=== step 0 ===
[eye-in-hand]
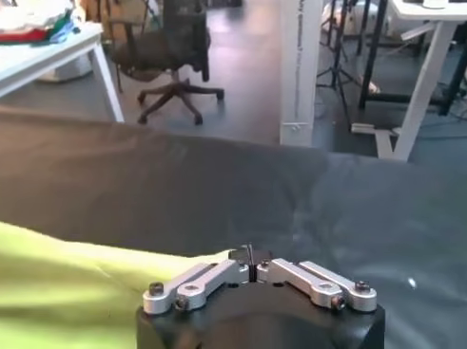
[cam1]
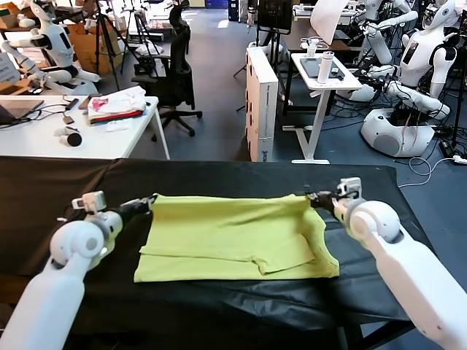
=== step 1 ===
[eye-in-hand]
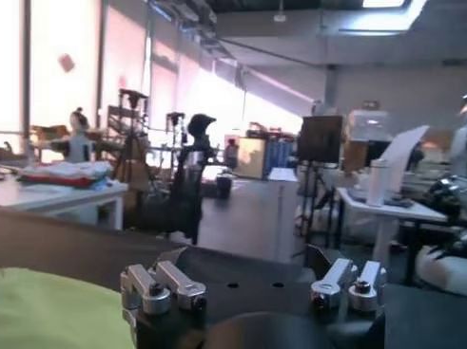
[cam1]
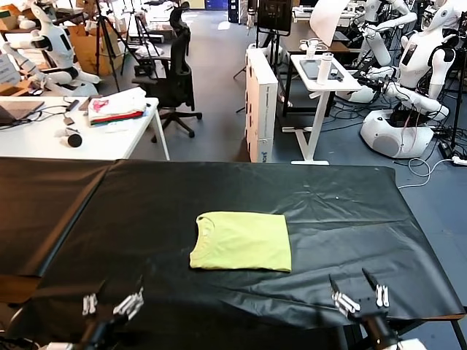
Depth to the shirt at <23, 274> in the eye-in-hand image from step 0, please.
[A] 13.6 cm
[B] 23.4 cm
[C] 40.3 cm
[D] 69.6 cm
B
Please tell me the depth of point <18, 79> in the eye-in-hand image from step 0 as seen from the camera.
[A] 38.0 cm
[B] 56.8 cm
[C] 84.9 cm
C
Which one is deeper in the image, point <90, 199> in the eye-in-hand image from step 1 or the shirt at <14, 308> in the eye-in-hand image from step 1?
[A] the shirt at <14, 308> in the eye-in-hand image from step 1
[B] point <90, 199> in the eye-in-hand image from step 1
B
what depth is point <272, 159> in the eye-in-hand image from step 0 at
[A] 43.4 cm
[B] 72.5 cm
A
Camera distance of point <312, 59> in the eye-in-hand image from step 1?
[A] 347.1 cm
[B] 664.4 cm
B
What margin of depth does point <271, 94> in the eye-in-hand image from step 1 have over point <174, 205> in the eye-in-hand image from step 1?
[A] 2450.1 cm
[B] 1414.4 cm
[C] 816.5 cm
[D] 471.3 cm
D
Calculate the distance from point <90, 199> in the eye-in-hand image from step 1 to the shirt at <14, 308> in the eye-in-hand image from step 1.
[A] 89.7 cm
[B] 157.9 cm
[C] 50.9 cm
A
